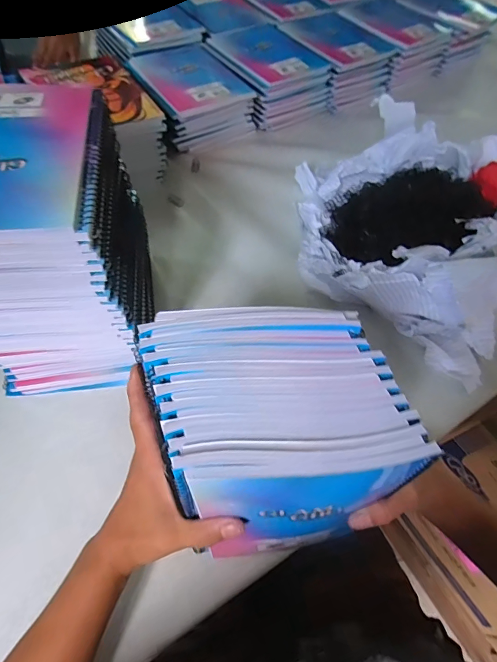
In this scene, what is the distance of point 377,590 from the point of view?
0.462 m

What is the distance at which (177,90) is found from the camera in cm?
66.0

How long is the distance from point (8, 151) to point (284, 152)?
0.540 meters

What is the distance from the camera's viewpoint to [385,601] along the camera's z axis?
17.76 inches

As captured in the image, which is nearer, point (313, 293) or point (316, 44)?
point (313, 293)

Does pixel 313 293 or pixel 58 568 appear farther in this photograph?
pixel 313 293

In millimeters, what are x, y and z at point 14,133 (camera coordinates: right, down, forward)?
(-190, -160, 317)

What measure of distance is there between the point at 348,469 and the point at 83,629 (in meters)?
0.224

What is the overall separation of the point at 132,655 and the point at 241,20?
3.371 feet

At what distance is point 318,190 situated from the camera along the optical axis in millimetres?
588

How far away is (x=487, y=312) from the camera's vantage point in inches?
17.11

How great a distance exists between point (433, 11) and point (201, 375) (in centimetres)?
106.1

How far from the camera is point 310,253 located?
0.537 meters

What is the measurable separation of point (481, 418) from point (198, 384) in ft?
1.788

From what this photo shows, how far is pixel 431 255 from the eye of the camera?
46.0 centimetres

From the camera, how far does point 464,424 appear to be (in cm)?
65.2

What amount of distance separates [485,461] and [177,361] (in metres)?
0.618

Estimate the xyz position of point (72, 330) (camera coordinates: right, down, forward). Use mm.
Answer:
(-169, -1, 375)

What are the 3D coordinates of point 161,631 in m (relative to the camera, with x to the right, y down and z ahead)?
(-0.075, 0.257, 0.335)

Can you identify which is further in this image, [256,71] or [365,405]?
[256,71]

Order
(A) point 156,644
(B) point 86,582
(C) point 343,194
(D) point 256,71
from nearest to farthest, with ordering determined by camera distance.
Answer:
(B) point 86,582 < (A) point 156,644 < (C) point 343,194 < (D) point 256,71

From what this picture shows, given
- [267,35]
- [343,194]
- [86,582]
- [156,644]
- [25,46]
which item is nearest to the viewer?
[86,582]

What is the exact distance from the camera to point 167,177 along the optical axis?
0.665 metres
